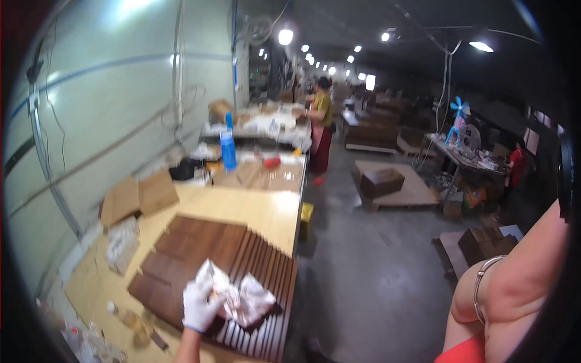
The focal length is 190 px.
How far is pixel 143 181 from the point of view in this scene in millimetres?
1010

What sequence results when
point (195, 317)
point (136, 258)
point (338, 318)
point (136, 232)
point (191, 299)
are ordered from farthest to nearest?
point (338, 318) > point (136, 232) > point (136, 258) > point (191, 299) > point (195, 317)

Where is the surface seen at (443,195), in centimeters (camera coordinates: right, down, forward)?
(221.8, 27.6, 198.1)

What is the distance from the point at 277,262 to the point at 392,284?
1.292 metres

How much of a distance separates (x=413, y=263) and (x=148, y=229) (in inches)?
83.44

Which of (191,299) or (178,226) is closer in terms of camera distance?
(191,299)

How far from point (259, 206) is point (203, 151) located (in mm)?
822

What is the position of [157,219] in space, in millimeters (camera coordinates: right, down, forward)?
(-727, 238, 818)

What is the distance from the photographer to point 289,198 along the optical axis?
104.4 cm

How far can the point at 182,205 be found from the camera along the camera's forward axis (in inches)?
36.89

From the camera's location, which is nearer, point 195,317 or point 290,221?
point 195,317

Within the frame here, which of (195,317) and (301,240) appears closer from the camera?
(195,317)

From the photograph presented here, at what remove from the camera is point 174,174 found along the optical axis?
107.9cm

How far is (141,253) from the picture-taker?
613 millimetres

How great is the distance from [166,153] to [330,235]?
1.841m

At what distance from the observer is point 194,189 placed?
1084 mm

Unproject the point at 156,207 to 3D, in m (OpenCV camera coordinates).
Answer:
(-0.774, 0.178, 0.879)

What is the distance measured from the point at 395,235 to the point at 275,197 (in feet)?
4.933

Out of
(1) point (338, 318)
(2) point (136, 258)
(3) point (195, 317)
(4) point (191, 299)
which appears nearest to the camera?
(3) point (195, 317)

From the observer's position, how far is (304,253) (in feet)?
5.409

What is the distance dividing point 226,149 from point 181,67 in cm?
113.5

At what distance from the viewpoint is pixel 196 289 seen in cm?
35.5

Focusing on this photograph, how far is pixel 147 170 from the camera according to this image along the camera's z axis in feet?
3.699
